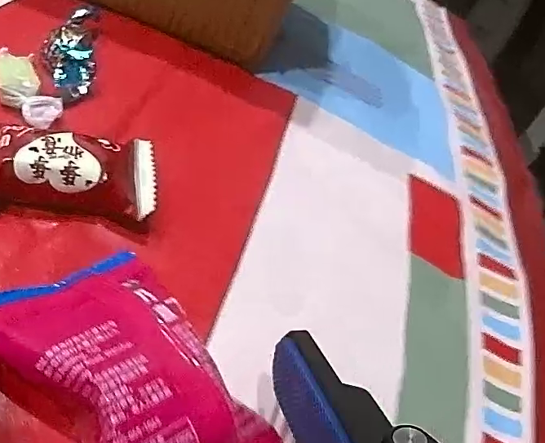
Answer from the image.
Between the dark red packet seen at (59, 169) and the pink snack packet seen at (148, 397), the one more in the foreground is the pink snack packet.
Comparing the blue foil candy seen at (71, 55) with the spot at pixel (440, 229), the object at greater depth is the spot at pixel (440, 229).
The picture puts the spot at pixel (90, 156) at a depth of 151 mm.
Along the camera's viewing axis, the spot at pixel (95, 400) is 99 mm out.
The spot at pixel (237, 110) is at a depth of 233 mm.
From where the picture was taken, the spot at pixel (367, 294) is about 195 mm away.
